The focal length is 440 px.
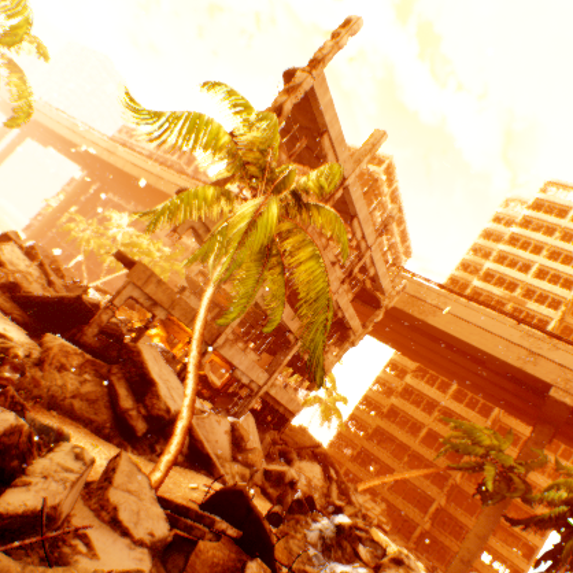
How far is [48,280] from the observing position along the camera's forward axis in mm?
18536

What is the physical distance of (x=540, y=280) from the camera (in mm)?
51412

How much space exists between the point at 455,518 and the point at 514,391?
2024cm

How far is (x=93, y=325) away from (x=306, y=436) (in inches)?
748

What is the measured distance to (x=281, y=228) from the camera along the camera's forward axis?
9.51 m

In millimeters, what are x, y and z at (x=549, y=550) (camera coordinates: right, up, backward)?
(14213, -14274, -22119)

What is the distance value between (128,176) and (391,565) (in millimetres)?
61574

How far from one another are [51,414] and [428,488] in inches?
1677

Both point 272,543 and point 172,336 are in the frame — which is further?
point 172,336

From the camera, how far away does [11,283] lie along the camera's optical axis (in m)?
15.7

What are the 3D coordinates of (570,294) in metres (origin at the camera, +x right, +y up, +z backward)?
(32.25, -0.96, -49.01)

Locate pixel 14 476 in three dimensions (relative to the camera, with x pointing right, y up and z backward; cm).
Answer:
(-304, -213, -480)

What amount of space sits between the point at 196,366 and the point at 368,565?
9253 mm

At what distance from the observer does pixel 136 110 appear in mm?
8006

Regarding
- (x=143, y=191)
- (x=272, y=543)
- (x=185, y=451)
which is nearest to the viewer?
(x=272, y=543)

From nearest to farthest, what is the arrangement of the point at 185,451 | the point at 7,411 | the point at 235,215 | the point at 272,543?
the point at 7,411
the point at 235,215
the point at 272,543
the point at 185,451

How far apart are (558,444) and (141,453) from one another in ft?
191

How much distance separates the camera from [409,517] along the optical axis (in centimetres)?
4293

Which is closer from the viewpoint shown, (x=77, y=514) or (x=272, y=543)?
(x=77, y=514)

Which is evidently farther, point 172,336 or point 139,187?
point 139,187

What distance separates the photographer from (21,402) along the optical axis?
766cm

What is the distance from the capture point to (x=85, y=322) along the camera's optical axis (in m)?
15.8

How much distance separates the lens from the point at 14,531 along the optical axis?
4469 millimetres
